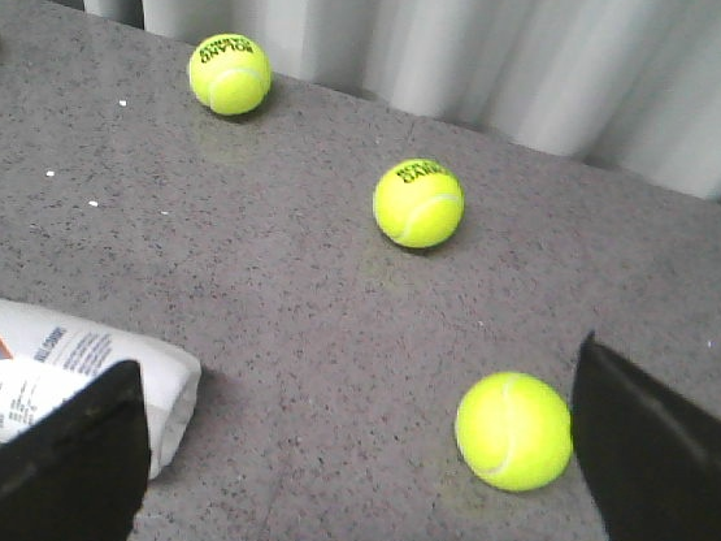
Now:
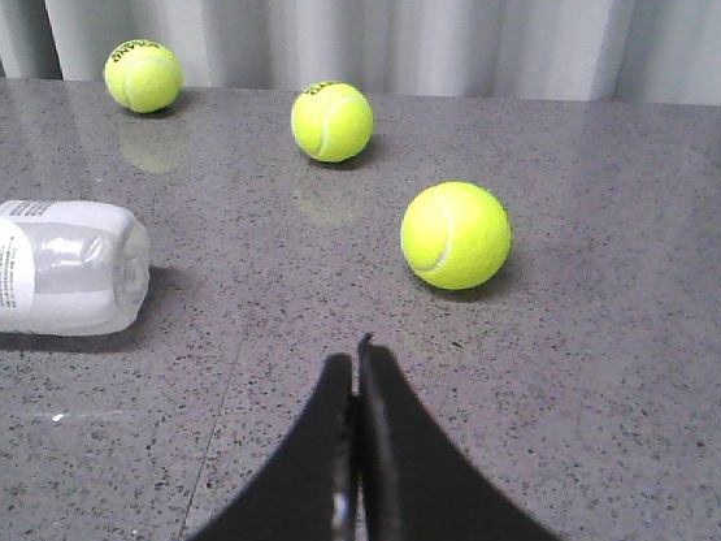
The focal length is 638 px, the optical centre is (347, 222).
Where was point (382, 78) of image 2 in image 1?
[483, 112]
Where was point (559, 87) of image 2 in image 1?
[673, 174]
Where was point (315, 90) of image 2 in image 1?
[408, 177]
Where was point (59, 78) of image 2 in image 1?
[140, 27]
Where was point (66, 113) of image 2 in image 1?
[142, 92]
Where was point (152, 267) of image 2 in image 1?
[202, 370]
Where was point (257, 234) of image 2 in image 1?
[313, 338]
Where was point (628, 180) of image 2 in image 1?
[711, 343]
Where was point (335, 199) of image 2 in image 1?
[400, 301]
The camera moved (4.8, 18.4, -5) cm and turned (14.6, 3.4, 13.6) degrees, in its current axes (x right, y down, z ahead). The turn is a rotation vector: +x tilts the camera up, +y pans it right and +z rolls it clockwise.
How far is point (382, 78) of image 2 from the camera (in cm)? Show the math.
In image 1: (483, 112)
Lens distortion: small
Corrected for the turn = (483, 112) rotated by (-14.6, -3.4, -13.6) degrees = (432, 251)
Parallax in y = 251 - 78 = 173 px
Pixels from centre = 251 - 222 = 29 px
Depth = (focal length * move down - pixels from centre * move ahead) / parallax = (638 * 18.4 - 29 * (-5)) / 173 = (11739.2 - (-145)) / 173 = 11884.2 / 173 = 68.7 cm
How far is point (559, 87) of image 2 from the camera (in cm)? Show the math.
In image 1: (673, 174)
Lens distortion: small
Corrected for the turn = (673, 174) rotated by (-14.6, -3.4, -13.6) degrees = (626, 266)
Parallax in y = 266 - 87 = 179 px
Pixels from centre = 266 - 222 = 44 px
Depth = (focal length * move down - pixels from centre * move ahead) / parallax = (638 * 18.4 - 44 * (-5)) / 179 = (11739.2 - (-220)) / 179 = 11959.2 / 179 = 66.8 cm
